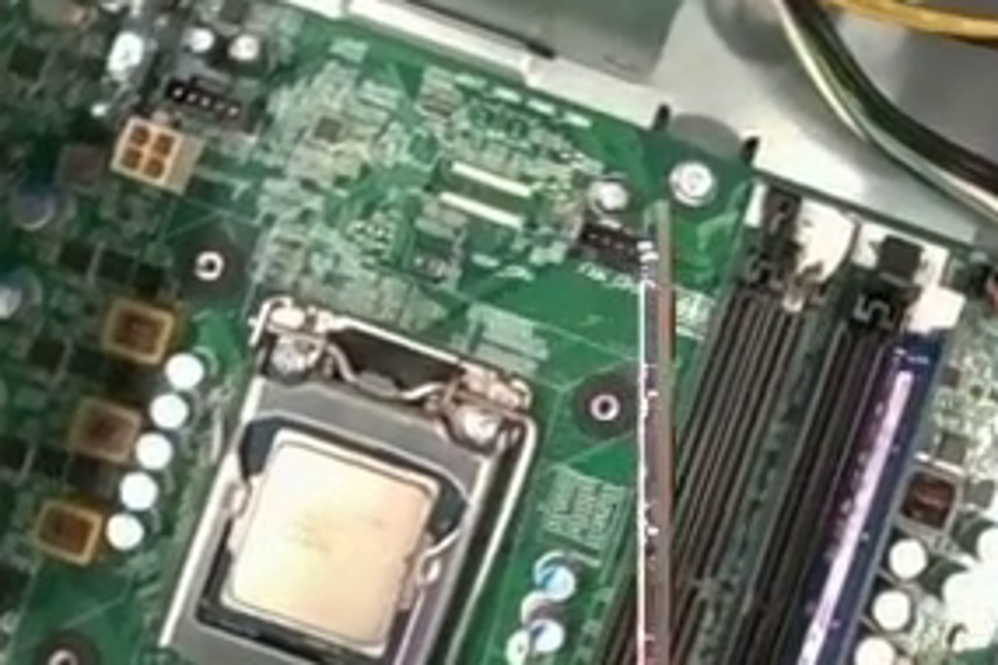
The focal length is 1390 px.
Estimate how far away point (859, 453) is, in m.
0.24
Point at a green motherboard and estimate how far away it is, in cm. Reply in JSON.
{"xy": [162, 355], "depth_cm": 24.7}
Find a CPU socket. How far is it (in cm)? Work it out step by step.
Position in the image: (379, 449)
Opposite edges: (210, 492), (482, 573)
Size in the image = sqrt((482 - 210)**2 + (573 - 492)**2) = 284 px
Actual size ~ 4.9 cm
Depth = focal length * actual size / size in the image = 1390 * 4.9 / 284 = 24.0 cm
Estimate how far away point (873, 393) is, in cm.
24.2
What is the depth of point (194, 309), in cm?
24.9
